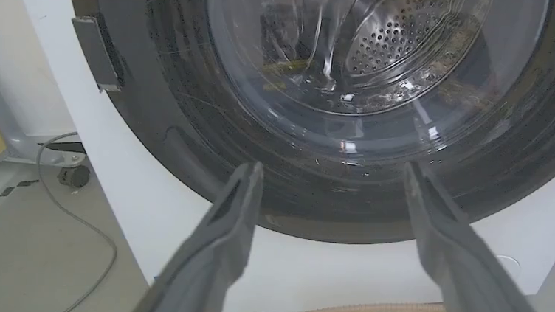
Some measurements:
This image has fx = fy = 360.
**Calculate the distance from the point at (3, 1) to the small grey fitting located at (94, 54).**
754 mm.

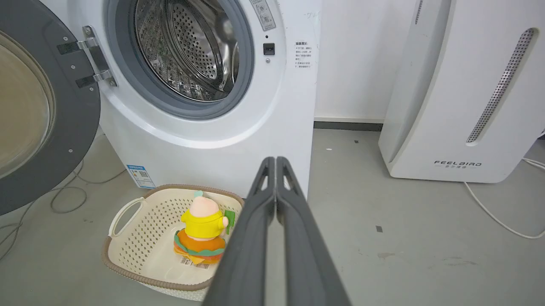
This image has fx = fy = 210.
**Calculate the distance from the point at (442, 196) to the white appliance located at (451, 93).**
356 mm.

